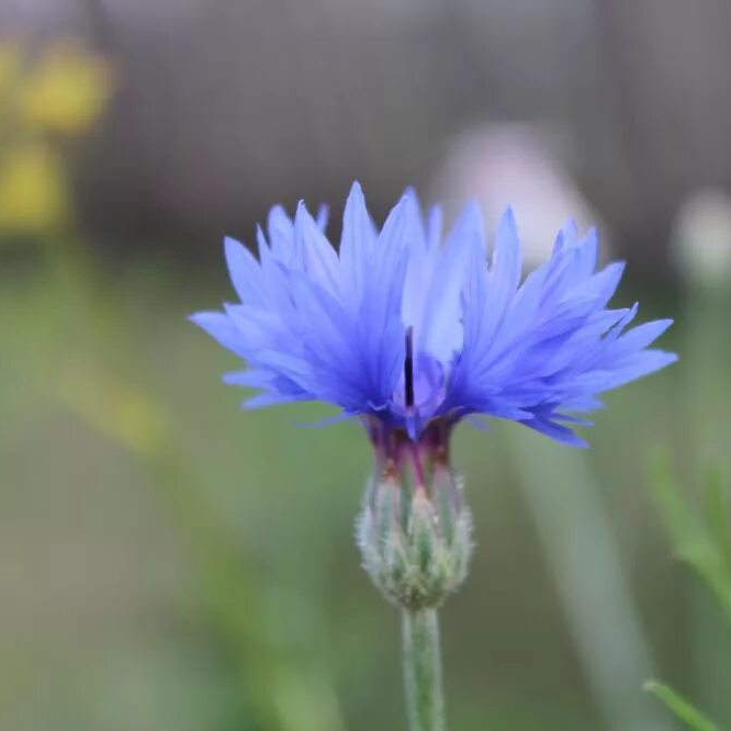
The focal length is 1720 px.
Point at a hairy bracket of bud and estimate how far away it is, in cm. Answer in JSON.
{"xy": [415, 537], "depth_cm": 15.5}
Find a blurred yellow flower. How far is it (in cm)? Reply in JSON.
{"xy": [65, 90], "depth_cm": 24.6}
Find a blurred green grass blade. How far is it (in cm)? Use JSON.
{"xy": [724, 588], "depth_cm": 15.2}
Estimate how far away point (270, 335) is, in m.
0.148
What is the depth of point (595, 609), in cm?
30.8
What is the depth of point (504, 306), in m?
0.149
